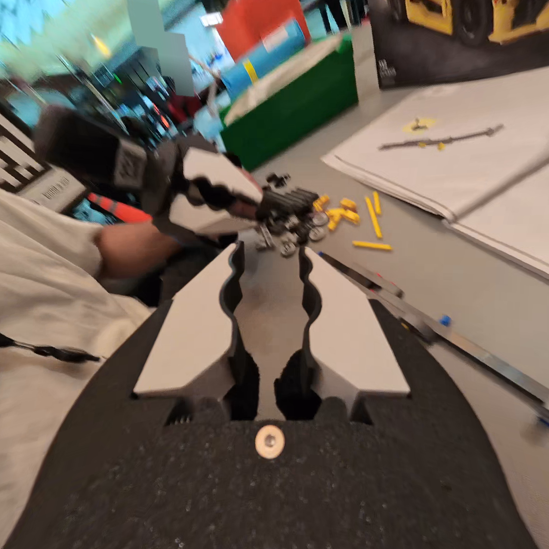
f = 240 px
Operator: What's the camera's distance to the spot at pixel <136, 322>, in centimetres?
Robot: ~36.6 centimetres
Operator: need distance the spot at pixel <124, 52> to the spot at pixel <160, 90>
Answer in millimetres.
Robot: ~3048 millimetres
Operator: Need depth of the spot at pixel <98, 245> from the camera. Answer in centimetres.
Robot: ~41.9 centimetres
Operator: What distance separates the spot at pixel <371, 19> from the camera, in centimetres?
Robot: ~40.1 centimetres
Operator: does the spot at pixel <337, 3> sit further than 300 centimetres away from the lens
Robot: no
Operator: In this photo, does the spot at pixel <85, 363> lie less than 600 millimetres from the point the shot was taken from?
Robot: yes
